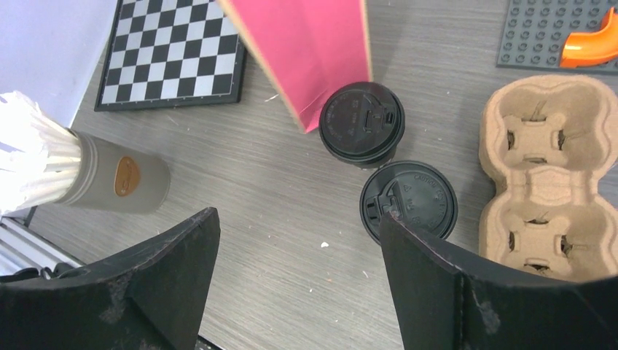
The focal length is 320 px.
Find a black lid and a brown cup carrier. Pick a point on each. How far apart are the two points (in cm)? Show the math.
Black lid: at (408, 189), depth ~ 29.5 cm
Brown cup carrier: at (548, 149), depth ~ 32.7 cm
Offset in the image plane ~ 16.4 cm
Depth offset = 32.7 - 29.5 = 3.2 cm
Total distance = sqrt(offset in the image plane**2 + depth offset**2) = sqrt(16.4**2 + 3.2**2) = 16.7 cm
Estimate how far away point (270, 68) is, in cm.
30.0
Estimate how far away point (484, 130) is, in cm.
31.8
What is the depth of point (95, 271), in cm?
7.6
